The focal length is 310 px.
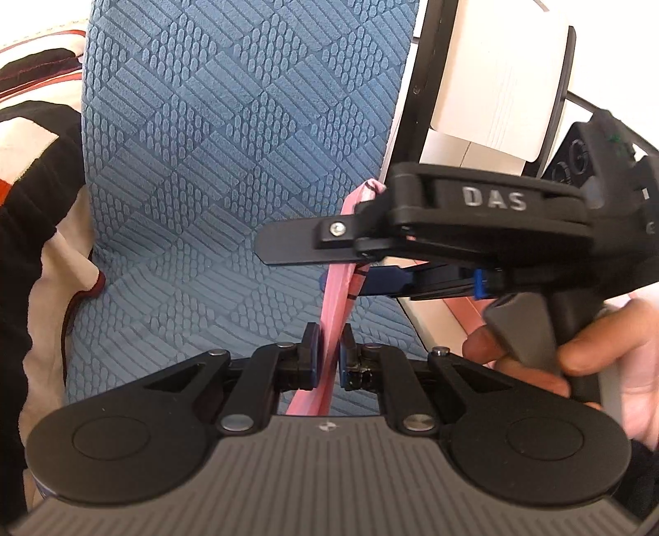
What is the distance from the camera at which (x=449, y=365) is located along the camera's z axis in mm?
84

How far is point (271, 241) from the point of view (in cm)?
11.2

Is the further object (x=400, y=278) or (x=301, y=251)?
(x=400, y=278)

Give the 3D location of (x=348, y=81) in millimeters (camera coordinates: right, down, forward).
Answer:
(18, -182, 294)

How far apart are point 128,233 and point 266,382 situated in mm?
317

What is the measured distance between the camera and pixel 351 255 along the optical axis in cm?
10.8

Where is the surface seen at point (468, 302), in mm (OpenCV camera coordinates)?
(162, 59, 339)

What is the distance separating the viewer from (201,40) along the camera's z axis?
0.719ft

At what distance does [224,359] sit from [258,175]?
0.894 feet

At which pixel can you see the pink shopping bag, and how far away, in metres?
(335,307), 0.121 metres

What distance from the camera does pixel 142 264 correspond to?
304 millimetres

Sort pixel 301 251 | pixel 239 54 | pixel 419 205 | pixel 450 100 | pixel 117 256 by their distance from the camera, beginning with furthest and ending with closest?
pixel 450 100
pixel 117 256
pixel 239 54
pixel 301 251
pixel 419 205

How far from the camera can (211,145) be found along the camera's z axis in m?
0.289

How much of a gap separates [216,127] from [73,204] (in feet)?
0.611

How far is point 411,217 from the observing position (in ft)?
0.282

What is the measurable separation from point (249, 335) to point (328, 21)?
0.318m

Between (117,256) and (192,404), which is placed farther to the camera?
(117,256)

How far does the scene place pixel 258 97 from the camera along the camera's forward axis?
0.905 ft

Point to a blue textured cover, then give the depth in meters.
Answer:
[231, 165], 0.309 meters
